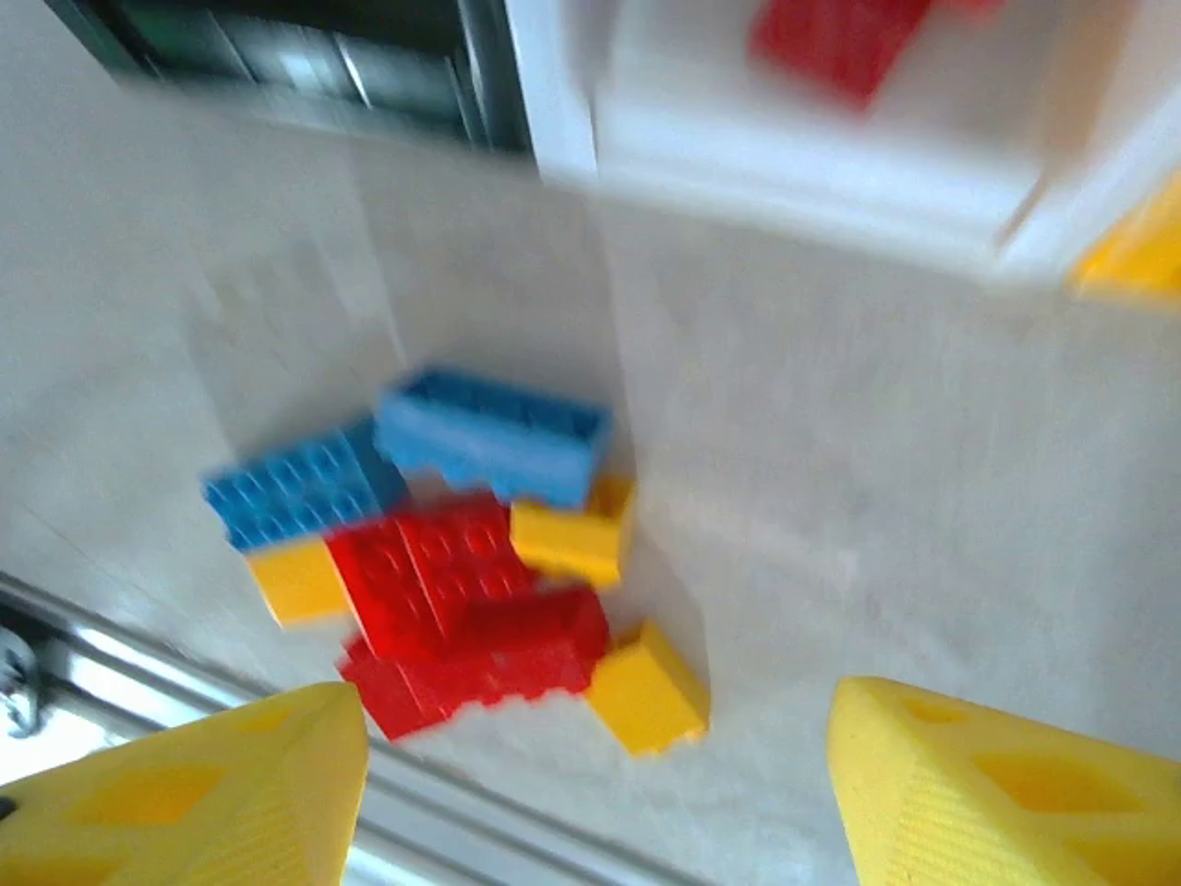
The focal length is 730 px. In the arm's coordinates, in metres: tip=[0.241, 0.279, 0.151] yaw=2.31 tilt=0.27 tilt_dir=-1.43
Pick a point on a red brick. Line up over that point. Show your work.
Red brick: at (842, 37)
Where the gripper would land: (691, 427)
Offset right in the image ≈ 0.032 m
Offset up in the image ≈ 0.098 m
Image right, in the arm's axes = (cos(yaw), sin(yaw)) = (cos(2.31), sin(2.31)) = (-0.674, 0.739)
Image up, in the arm's axes = (-sin(yaw), cos(yaw)) = (-0.739, -0.674)
Move = offset right × image right + offset up × image up = 0.032 × (-0.674, 0.739) + 0.098 × (-0.739, -0.674) = (-0.094, -0.042) m
New position = tip + move = (0.241, 0.279) + (-0.094, -0.042) = (0.147, 0.237) m
Distance to move = √((-0.094)² + (-0.042)²) = 0.103 m
Lined up before moving (within 0.02 m)? 0.103 ≥ 0.02, so no
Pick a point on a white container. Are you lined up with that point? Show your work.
White container: at (814, 167)
Where the gripper would land: (691, 427)
Offset right in the image ≈ 0.028 m
Offset up in the image ≈ 0.071 m
Image right, in the arm's axes = (cos(yaw), sin(yaw)) = (cos(2.31), sin(2.31)) = (-0.674, 0.739)
Image up, in the arm's axes = (-sin(yaw), cos(yaw)) = (-0.739, -0.674)
Move = offset right × image right + offset up × image up = 0.028 × (-0.674, 0.739) + 0.071 × (-0.739, -0.674) = (-0.071, -0.027) m
New position = tip + move = (0.241, 0.279) + (-0.071, -0.027) = (0.170, 0.252) m
Distance to move = √((-0.071)² + (-0.027)²) = 0.076 m
Lined up (within 0.02 m)? 0.076 ≥ 0.02, so no
